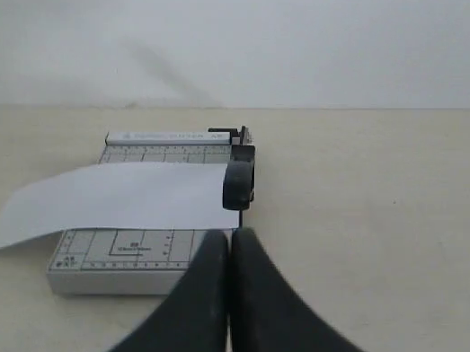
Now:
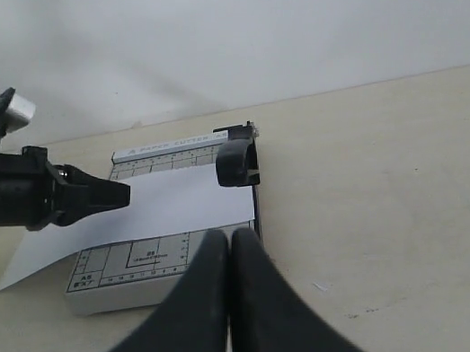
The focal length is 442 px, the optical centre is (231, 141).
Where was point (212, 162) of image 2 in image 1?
[203, 162]
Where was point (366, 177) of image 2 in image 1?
[346, 201]
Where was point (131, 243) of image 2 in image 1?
[116, 231]
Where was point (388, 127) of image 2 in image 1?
[374, 154]
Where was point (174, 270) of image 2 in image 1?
[156, 266]
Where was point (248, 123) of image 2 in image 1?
[243, 128]
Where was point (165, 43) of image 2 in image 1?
[174, 33]
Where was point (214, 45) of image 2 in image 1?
[221, 43]
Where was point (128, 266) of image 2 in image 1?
[111, 253]
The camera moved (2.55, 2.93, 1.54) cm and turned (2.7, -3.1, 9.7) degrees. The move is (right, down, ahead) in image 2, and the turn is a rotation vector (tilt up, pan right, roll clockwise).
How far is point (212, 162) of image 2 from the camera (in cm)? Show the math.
Match in image 1: (203, 162)
Lens distortion: small
Corrected for the turn = (203, 162) rotated by (-2.7, 3.1, -9.7) degrees = (232, 185)
Disparity in y = 185 − 162 = 23 px
Pixels from centre = 185 − 141 = 44 px
Depth = (focal length × move down − pixels from centre × move ahead) / disparity = (442 × 2.93 − 44 × 1.54) / 23 = (1295.06 − 67.76) / 23 = 1227.3 / 23 = 53.4 cm
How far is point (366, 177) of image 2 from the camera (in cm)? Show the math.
Match in image 1: (346, 201)
Lens distortion: small
Corrected for the turn = (346, 201) rotated by (-2.7, 3.1, -9.7) degrees = (383, 201)
Disparity in y = 201 − 177 = 24 px
Pixels from centre = 201 − 141 = 60 px
Depth = (focal length × move down − pixels from centre × move ahead) / disparity = (442 × 2.93 − 60 × 1.54) / 24 = (1295.06 − 92.4) / 24 = 1202.66 / 24 = 50.1 cm
